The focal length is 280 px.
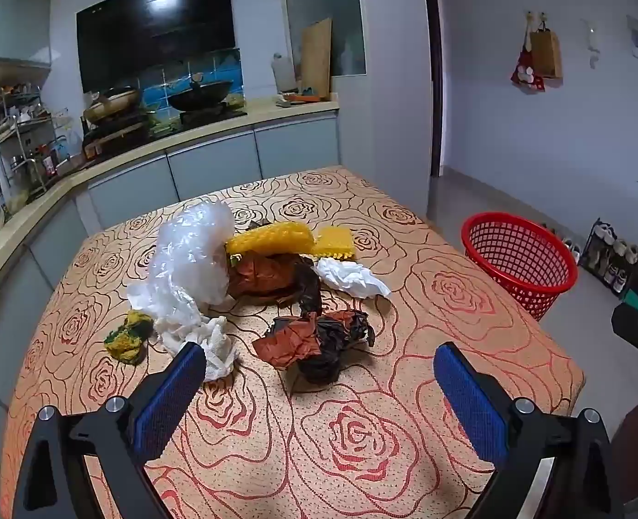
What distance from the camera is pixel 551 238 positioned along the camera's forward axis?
367 millimetres

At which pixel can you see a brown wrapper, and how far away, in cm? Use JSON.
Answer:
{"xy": [272, 273], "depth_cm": 27.1}

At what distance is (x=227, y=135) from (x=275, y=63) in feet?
2.402

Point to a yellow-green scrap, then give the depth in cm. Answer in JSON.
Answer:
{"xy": [128, 337], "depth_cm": 23.2}

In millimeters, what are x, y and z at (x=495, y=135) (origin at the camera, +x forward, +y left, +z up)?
(1746, -1371, 976)

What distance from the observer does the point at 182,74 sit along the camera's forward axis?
1.182m

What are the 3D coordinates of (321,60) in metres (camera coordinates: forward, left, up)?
(1.038, -0.012, 0.890)

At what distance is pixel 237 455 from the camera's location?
16.7 cm

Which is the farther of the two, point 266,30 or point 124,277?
point 266,30

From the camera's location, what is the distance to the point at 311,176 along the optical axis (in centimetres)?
61.1

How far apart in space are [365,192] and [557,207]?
1.868 meters

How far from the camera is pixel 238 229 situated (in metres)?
0.443

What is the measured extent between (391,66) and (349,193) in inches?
28.41

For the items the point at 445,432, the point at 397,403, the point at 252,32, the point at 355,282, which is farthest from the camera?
the point at 252,32

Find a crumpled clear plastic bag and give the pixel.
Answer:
(189, 260)

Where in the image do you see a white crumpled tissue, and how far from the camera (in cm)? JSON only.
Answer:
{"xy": [350, 278], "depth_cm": 28.7}

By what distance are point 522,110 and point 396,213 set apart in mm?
1926

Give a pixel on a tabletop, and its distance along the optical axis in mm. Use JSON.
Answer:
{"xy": [409, 422], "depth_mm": 180}

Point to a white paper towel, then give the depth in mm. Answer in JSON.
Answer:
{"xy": [217, 348], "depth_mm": 213}

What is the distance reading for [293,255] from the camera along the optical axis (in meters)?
0.289

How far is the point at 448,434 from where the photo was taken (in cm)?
16.5

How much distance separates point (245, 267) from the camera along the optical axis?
27.1 cm

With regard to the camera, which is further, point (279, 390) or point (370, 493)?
point (279, 390)
